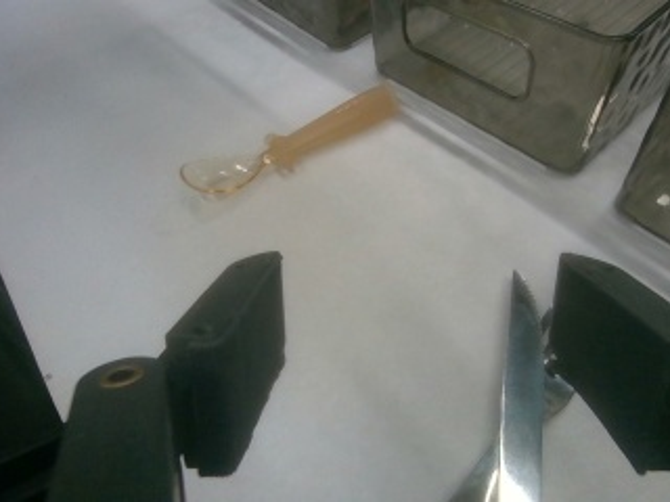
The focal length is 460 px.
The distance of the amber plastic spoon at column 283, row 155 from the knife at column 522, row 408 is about 176 millimeters.
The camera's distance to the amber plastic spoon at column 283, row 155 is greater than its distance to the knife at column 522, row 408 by 97 millimeters.
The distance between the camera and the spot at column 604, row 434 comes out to 155 millimeters.
